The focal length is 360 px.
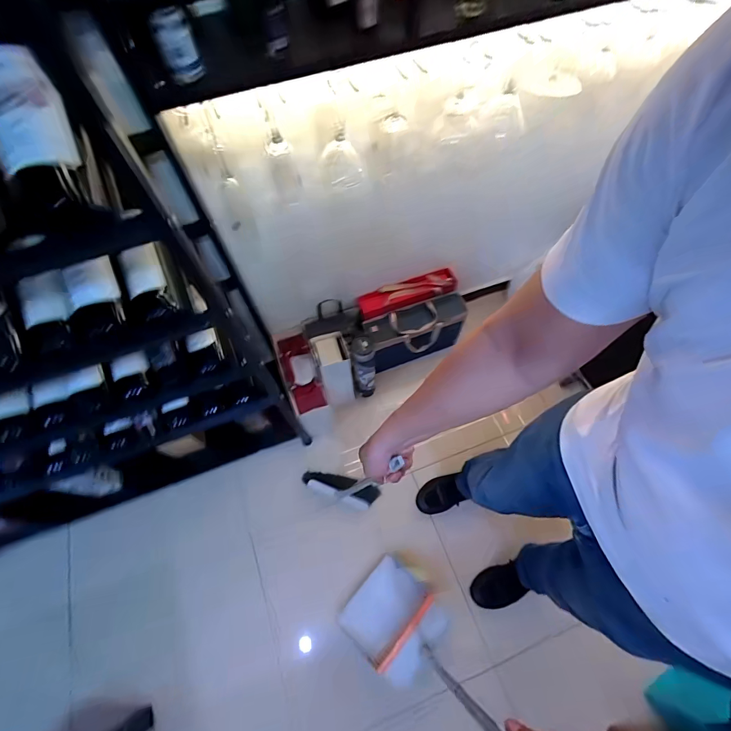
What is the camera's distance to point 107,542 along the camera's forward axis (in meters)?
1.259

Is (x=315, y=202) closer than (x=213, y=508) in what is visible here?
Yes

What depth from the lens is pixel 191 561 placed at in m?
1.311

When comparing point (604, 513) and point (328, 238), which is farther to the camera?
point (328, 238)

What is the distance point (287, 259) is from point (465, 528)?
105.2 cm

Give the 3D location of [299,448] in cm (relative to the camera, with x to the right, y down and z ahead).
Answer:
(-25.4, 31.9, 140.2)

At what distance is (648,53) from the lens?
78.3 centimetres

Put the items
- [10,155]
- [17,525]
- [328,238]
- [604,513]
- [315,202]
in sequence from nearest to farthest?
[10,155] < [604,513] < [315,202] < [328,238] < [17,525]

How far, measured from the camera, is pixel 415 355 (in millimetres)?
1479

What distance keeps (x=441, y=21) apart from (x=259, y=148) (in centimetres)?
38.9

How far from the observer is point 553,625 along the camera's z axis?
1109mm

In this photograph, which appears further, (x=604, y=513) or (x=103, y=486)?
(x=103, y=486)

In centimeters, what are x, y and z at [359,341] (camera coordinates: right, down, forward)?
(-1.9, -7.7, 117.5)

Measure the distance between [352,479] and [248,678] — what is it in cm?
70.5

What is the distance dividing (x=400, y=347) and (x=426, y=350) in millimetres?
136

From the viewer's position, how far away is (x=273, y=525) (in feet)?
4.192

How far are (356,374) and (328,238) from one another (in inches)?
19.11

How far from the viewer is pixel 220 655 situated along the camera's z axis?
3.968 feet

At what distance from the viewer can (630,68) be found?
793 millimetres

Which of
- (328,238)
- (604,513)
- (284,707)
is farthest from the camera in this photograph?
(284,707)

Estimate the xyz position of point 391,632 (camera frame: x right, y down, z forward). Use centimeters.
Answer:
(7.5, 77.9, 106.3)

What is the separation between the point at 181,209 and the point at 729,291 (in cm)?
91.1

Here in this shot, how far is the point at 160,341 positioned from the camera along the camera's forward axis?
0.622 meters
